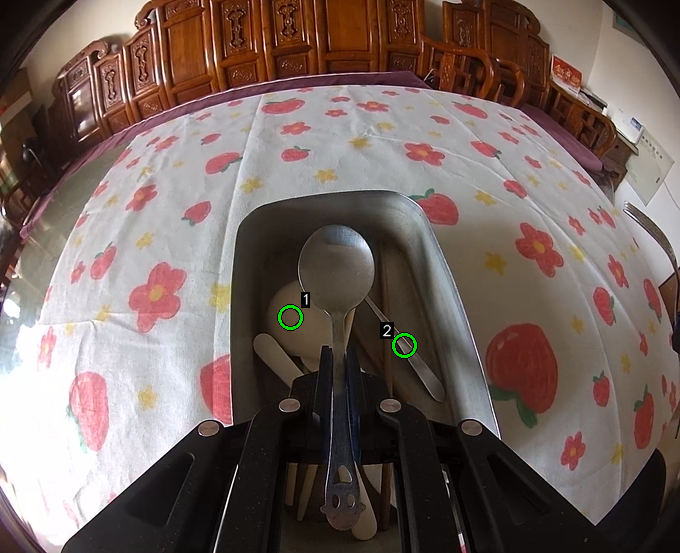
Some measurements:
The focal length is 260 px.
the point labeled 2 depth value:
170 millimetres
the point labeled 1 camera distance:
159 millimetres
